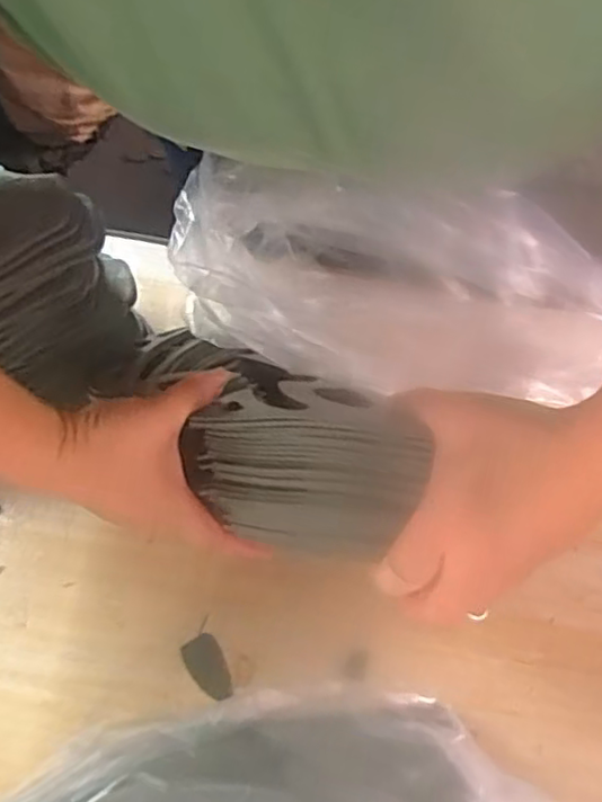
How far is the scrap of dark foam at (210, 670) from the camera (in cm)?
46.9
